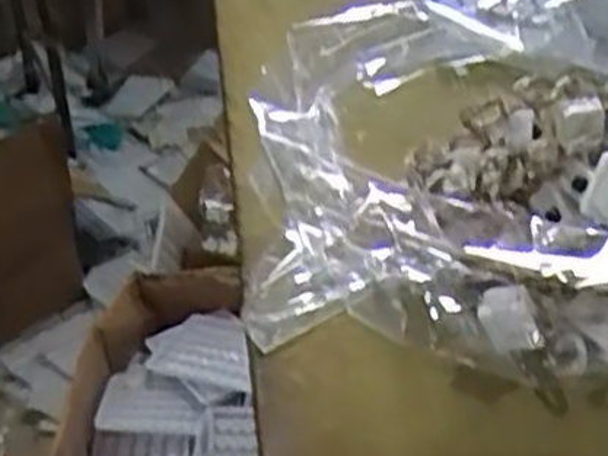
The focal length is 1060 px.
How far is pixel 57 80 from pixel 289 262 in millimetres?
1516

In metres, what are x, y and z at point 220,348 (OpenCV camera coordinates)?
(-0.081, 0.118, 1.037)

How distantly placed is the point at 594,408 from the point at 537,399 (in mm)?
22

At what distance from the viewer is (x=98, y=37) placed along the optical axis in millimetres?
2093

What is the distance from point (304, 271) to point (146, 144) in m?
1.323

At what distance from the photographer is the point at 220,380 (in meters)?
1.011

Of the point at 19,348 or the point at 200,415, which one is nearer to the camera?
the point at 200,415

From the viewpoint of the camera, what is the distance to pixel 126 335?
1093mm

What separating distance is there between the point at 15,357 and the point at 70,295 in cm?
11.7

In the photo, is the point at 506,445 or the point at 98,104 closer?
the point at 506,445

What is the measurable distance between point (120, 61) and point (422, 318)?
1.670 meters

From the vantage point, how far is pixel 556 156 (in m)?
0.451

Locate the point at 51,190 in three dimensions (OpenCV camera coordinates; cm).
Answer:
(-29.9, -4.5, 125.8)

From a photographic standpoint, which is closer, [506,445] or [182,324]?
[506,445]

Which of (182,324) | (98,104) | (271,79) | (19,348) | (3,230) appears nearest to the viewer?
(271,79)

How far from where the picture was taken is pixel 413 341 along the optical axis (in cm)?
42.4

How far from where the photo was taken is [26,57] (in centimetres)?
189.5

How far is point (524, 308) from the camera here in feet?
1.352

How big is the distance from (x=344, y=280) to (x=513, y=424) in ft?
0.293

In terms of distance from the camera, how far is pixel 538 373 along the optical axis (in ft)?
1.366

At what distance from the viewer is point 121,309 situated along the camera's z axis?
108.2 centimetres

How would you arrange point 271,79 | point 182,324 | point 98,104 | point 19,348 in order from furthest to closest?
point 98,104 → point 19,348 → point 182,324 → point 271,79

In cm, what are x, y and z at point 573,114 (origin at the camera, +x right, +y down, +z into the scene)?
(11.7, -5.0, 46.1)
